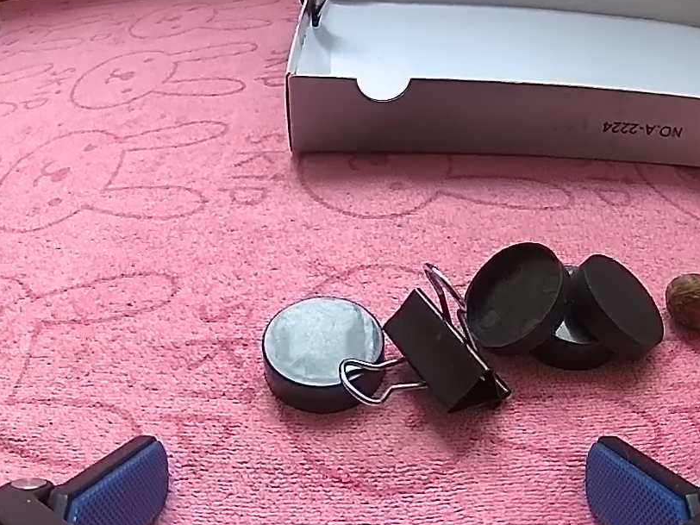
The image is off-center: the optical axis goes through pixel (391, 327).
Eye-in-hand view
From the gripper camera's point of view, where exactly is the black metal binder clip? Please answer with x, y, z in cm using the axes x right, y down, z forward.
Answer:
(1.6, 1.6, 16.4)
